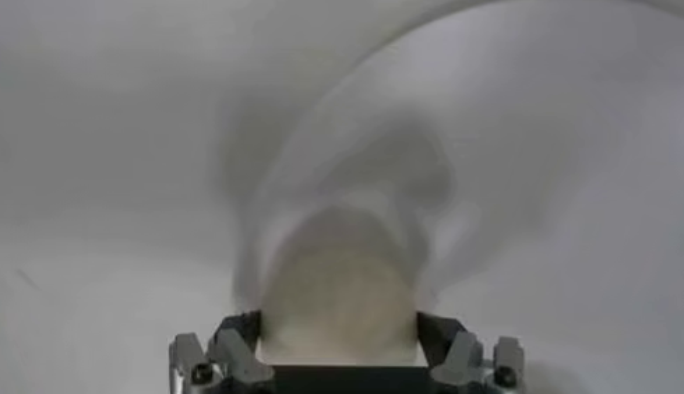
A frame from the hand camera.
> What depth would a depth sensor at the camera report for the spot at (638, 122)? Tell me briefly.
It's about 9.6 inches away.
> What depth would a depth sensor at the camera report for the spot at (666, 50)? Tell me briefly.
It's about 9.2 inches away.
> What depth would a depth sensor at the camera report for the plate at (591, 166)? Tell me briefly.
It's about 9.8 inches away.
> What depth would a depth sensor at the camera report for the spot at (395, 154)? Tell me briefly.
It's about 9.5 inches away.
